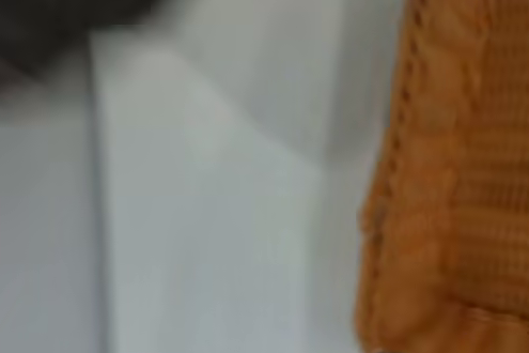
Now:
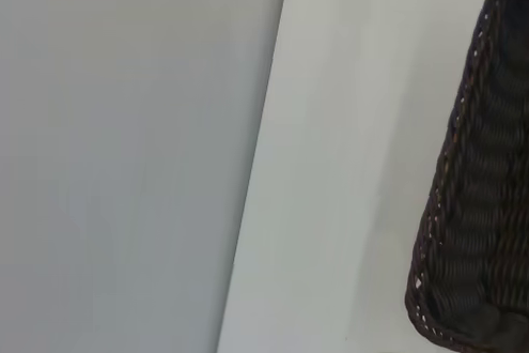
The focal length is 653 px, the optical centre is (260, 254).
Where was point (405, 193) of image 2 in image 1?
[302, 152]
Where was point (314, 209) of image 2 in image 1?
[189, 187]
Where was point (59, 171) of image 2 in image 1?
out of view
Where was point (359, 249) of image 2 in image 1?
[256, 233]
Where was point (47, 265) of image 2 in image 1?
out of view
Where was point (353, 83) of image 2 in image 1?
[208, 10]
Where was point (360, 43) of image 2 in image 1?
out of view
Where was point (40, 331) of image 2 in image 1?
out of view
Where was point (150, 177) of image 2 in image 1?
out of view
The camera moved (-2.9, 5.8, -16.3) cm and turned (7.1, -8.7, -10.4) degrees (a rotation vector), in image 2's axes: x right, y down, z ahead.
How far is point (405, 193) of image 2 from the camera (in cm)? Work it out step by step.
Match in image 1: (302, 152)
Lens distortion: small
Without the rotation = (302, 152) rotated by (-7.1, 8.7, 10.4) degrees = (413, 250)
Disparity in y = 250 − 193 = 57 px
Pixels from centre = 250 − 254 = -4 px
Depth = (focal length × move down − pixels from centre × move ahead) / disparity = (653 × 5.8 − (-4) × (-16.3)) / 57 = (3787.4 − 65.2) / 57 = 3722.2 / 57 = 65.3 cm
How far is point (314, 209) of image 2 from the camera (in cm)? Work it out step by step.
Match in image 1: (189, 187)
Lens distortion: small
Without the rotation = (189, 187) rotated by (-7.1, 8.7, 10.4) degrees = (294, 265)
Disparity in y = 265 − 209 = 56 px
Pixels from centre = 265 − 254 = 11 px
Depth = (focal length × move down − pixels from centre × move ahead) / disparity = (653 × 5.8 − 11 × (-16.3)) / 56 = (3787.4 − (-179.3)) / 56 = 3966.7 / 56 = 70.8 cm
